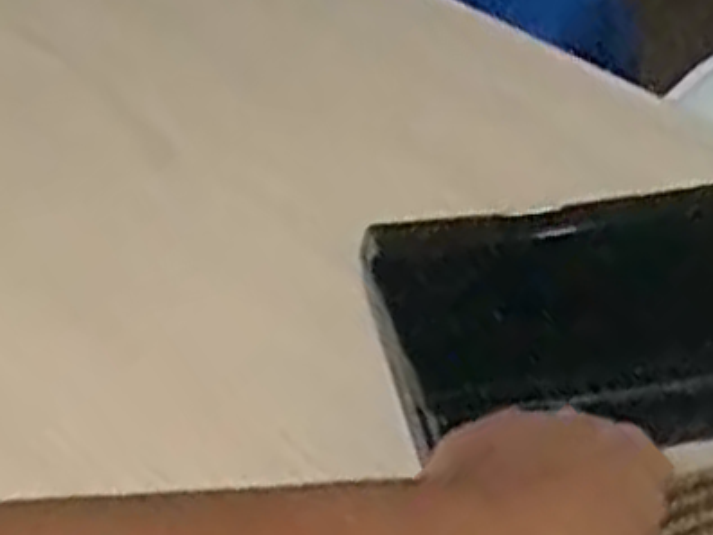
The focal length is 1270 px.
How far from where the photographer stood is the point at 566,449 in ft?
1.309

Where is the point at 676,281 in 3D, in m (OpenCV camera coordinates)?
(0.123, 0.006, 0.503)

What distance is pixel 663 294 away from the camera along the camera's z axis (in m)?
0.499

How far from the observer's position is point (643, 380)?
18.75 inches

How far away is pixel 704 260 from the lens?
20.06 inches

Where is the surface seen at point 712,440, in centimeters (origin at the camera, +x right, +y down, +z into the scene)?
(13.3, 6.5, 49.1)

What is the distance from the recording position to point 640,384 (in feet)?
1.560

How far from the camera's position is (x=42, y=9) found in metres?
0.769

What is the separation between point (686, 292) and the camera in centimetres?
49.8

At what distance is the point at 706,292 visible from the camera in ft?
1.632

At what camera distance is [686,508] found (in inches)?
18.56
